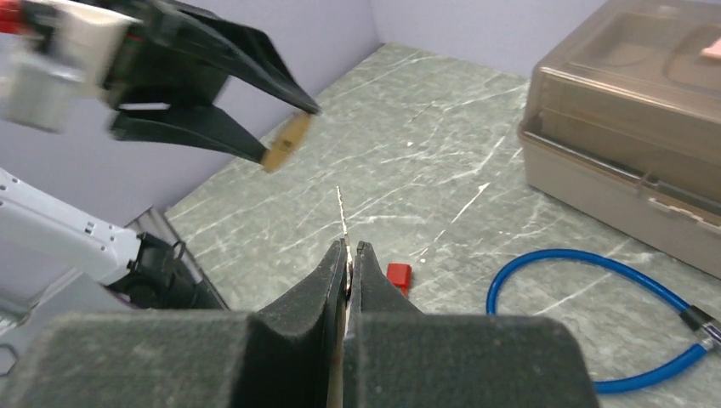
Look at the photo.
In three-dimensional space, how far apart are pixel (x=649, y=26) and pixel (x=454, y=127) (metres)?
0.335 m
I'm trying to tell which is farther from the camera, pixel (x=325, y=31) or pixel (x=69, y=78).
pixel (x=325, y=31)
I'd like the distance from the camera to pixel (x=454, y=127). Give it in metres.
0.711 m
pixel (x=625, y=284) further than 0.18 m from cam
yes
